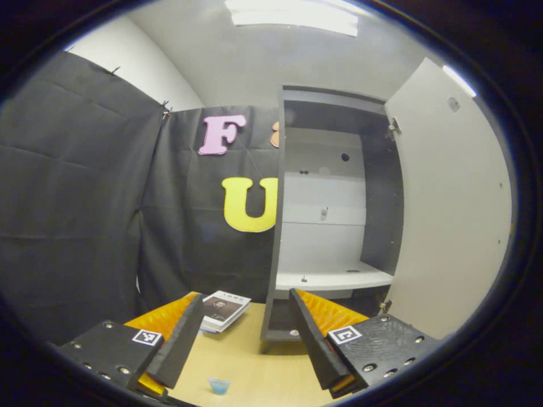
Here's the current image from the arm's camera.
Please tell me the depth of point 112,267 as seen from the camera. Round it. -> 0.61 m.
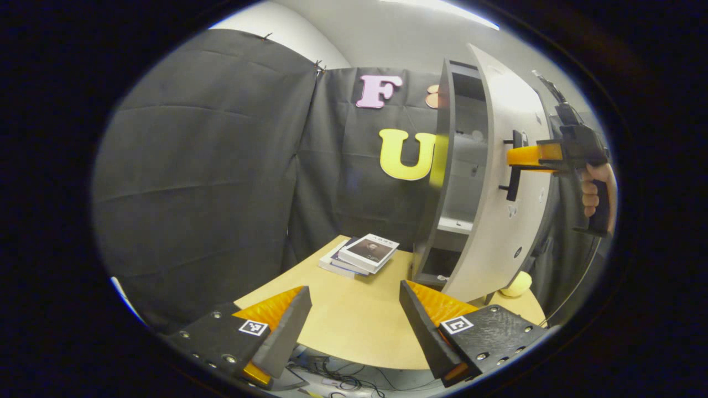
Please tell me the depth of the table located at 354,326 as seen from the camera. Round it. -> 0.40 m.
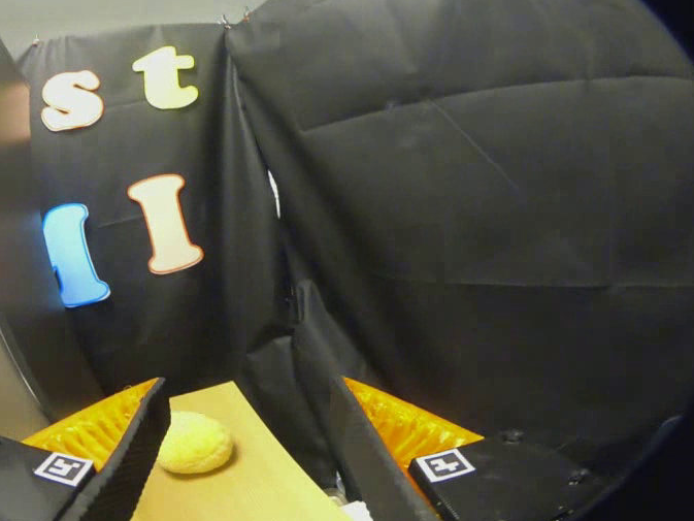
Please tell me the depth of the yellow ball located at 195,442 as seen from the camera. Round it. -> 0.48 m.
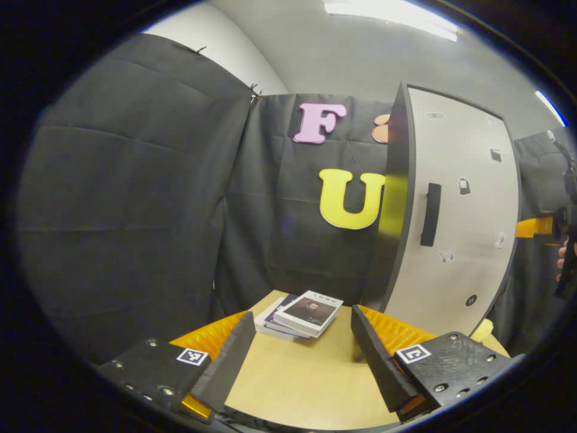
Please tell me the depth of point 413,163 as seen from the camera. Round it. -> 0.36 m.
